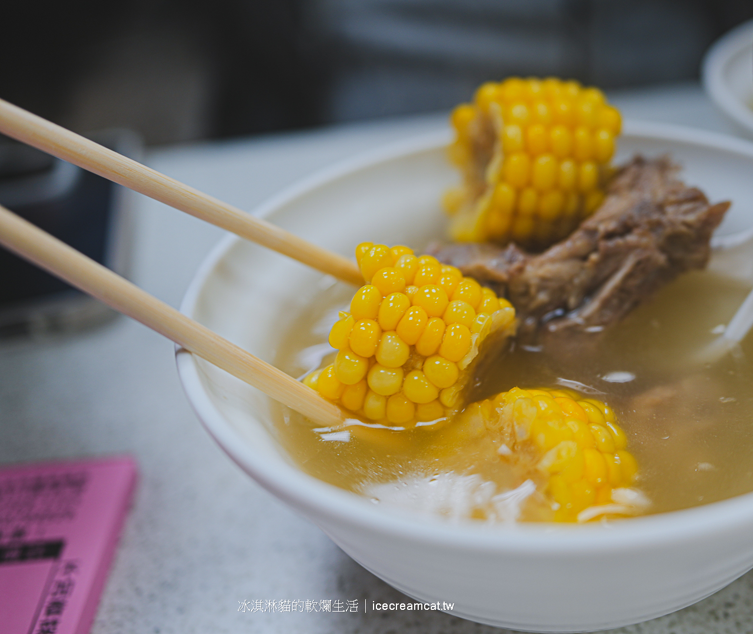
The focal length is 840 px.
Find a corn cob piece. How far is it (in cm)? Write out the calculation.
Pixel: (409, 337)
Opposite edges: (346, 408), (463, 277)
Apparent span = √((463 − 346)² + (408 − 277)²) = 176 px
Actual span ≈ 4.3 cm
Depth = focal length × actual span ÷ apparent span = 840 × 4.3 ÷ 176 = 20.5 cm
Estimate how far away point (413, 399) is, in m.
0.209
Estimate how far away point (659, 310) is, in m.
0.253
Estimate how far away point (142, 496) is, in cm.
25.3
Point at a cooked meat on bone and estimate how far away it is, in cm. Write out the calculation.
Pixel: (603, 253)
Opposite edges: (499, 293), (727, 203)
Apparent span = √((727 − 499)² + (293 − 203)²) = 245 px
Actual span ≈ 7.2 cm
Depth = focal length × actual span ÷ apparent span = 840 × 7.2 ÷ 245 = 24.7 cm
